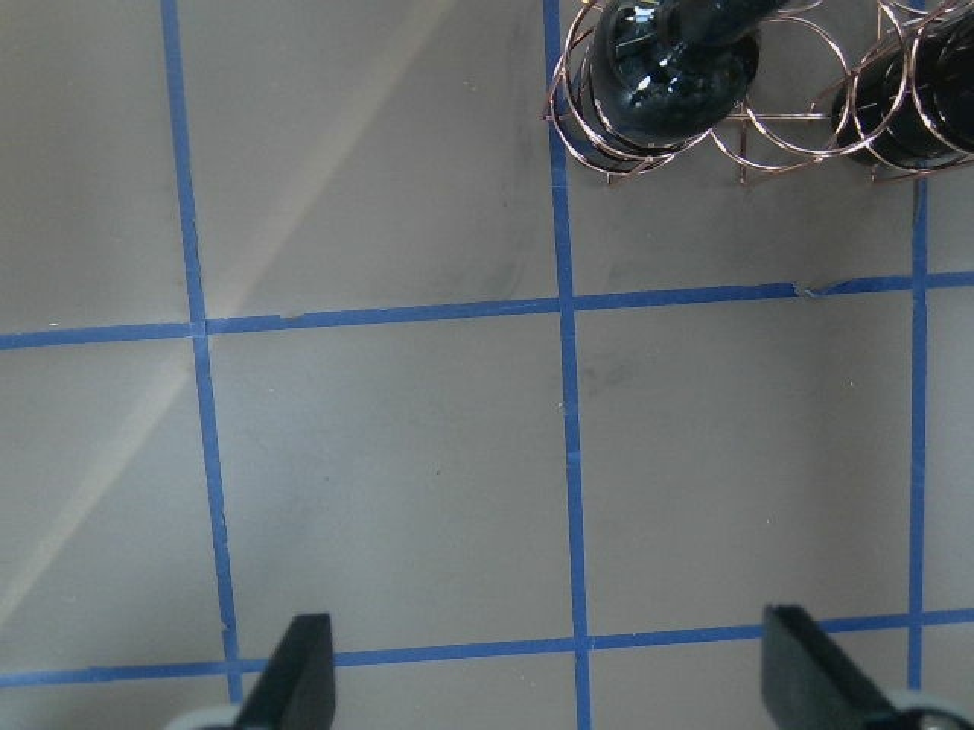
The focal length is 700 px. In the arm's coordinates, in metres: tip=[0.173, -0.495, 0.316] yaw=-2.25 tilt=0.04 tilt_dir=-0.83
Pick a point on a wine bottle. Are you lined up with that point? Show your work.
Wine bottle: at (674, 61)
Spot straight below the gripper: (507, 424)
Offset right in the image: about 0.065 m
Offset up in the image: about 0.172 m
Image right, in the arm's axes = (cos(yaw), sin(yaw)) = (cos(-2.25), sin(-2.25)) = (-0.628, -0.778)
Image up, in the arm's axes = (-sin(yaw), cos(yaw)) = (0.778, -0.628)
Move = offset right * image right + offset up * image up = 0.065 * (-0.628, -0.778) + 0.172 * (0.778, -0.628) = (0.093, -0.159) m
New position = tip + move = (0.173, -0.495) + (0.093, -0.159) = (0.266, -0.654) m
Length of the move = sqrt(0.093^2 + (-0.159)^2) = 0.184 m
Lined up (within 0.02 m)? 0.184 >= 0.02, so no
